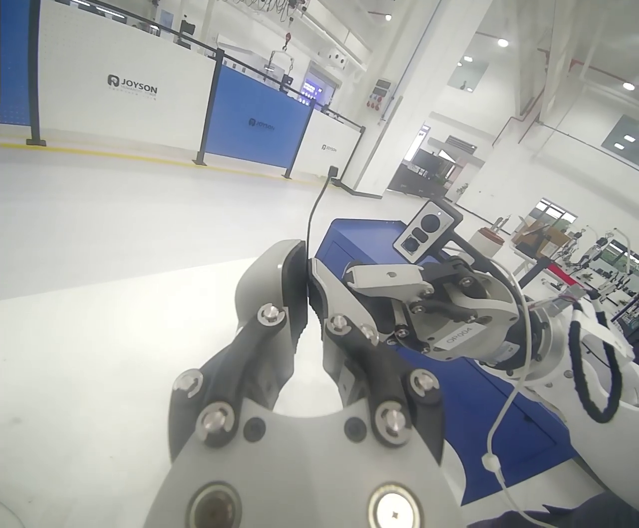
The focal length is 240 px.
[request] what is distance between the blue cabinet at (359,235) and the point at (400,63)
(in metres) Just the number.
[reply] 4.40
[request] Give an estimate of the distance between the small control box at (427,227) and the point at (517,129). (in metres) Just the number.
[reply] 7.40
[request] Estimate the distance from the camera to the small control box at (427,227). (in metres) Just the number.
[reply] 0.23
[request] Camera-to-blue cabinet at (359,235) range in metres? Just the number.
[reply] 0.63
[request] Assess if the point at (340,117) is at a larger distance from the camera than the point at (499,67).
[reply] no
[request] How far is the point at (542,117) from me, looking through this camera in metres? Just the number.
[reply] 4.79
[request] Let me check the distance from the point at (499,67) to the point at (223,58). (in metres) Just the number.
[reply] 5.98
